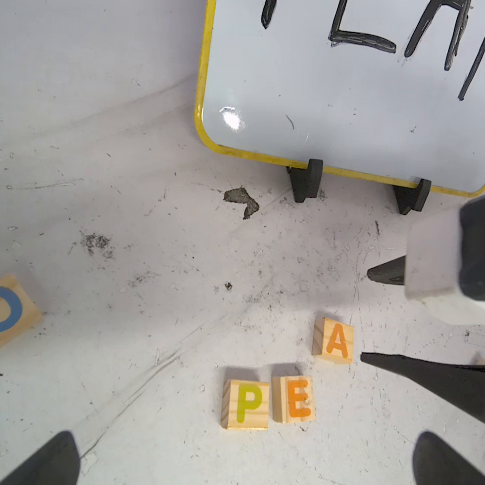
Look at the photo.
(1) Check whether the orange-lettered block near (332, 333) sits less than 50 cm away from the jaw tips.
Solution: Yes
